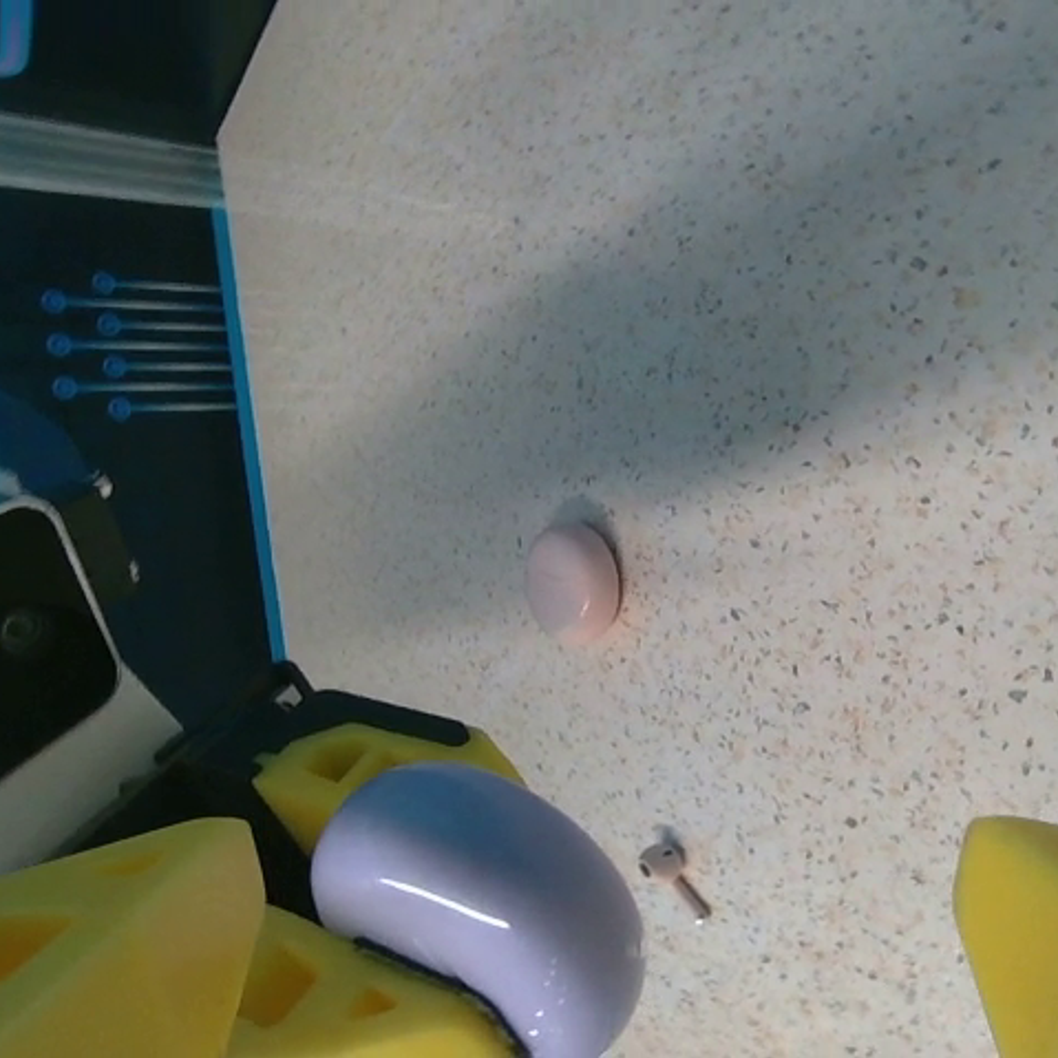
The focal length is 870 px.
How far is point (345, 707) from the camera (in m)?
0.168
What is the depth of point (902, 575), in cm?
23.9
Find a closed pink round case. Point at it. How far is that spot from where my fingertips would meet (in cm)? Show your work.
Where the fingertips would meet: pixel (605, 860), depth ≈ 9.3 cm
Closed pink round case: pixel (575, 584), depth ≈ 33.4 cm
Ahead = object depth - fingertip depth = 33.4 - 9.3 = 24.1 cm
Right of the fingertips ≈ -0.8 cm
Down from the fingertips ≈ -1.7 cm
Distance = sqrt(ahead^2 + right^2 + down^2) = sqrt(24.1^2 + (-0.8)^2 + (-1.7)^2) = 24.2 cm
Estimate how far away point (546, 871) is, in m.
0.102
